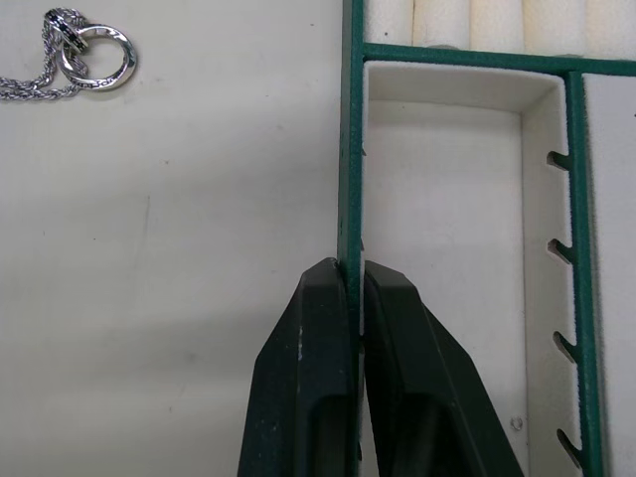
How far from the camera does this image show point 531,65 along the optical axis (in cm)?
9.6

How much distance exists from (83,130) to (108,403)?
0.076 m

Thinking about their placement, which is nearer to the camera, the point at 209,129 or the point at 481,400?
the point at 481,400

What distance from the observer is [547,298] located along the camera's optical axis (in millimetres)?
98

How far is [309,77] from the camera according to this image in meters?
0.110

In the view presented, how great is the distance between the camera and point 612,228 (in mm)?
90

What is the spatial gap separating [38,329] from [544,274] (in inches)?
5.29

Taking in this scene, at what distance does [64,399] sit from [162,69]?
0.311 ft

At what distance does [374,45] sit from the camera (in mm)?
96

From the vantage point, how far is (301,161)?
4.26 inches

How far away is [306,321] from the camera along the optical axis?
68mm

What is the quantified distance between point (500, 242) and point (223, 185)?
80 mm

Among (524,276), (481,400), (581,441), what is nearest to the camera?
(481,400)

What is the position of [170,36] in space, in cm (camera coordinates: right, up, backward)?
(-4.4, 6.0, -11.3)

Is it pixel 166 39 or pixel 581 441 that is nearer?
pixel 581 441

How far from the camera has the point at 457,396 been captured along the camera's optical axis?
0.199ft

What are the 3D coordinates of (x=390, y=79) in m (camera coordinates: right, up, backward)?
(0.018, 0.042, -0.100)

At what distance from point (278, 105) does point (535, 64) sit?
68mm

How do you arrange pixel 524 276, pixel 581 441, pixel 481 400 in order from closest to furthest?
pixel 481 400 → pixel 581 441 → pixel 524 276

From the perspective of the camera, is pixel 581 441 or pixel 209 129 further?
pixel 209 129

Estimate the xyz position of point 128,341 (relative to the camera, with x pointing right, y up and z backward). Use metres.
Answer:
(-0.051, -0.027, -0.104)

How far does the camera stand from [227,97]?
0.112 meters

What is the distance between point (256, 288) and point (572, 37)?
4.10 inches
